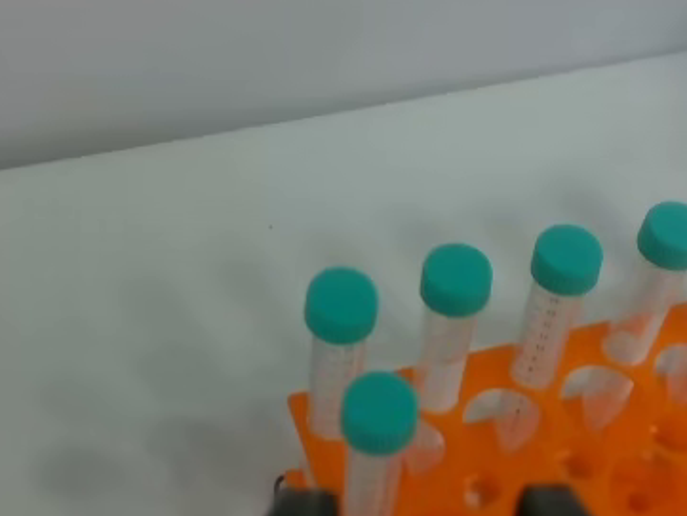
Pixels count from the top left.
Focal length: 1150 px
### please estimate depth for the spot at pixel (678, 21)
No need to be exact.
Around 0.59 meters

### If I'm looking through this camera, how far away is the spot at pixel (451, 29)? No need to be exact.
Around 0.55 meters

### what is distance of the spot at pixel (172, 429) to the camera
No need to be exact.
Around 0.43 meters

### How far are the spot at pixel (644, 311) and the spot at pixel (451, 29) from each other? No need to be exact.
Around 0.22 meters

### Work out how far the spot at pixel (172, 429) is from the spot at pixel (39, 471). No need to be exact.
Around 0.05 meters

